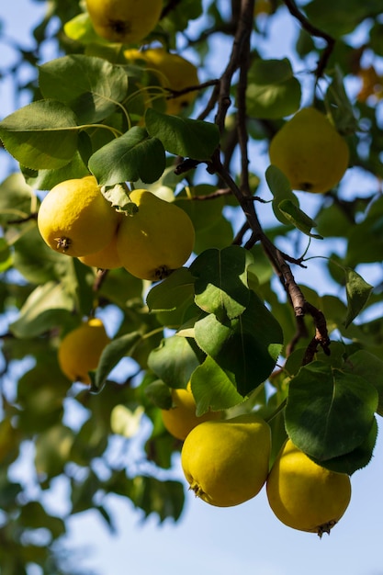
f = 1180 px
(1) Give your best guess for how wide the green leaf near <242, 344> is. (in m) Leave out the unit.
Solution: 0.064
(2) What does the ripe yellow pear near <227, 459> measure across? (in m) Leave out the unit.
Solution: 0.068
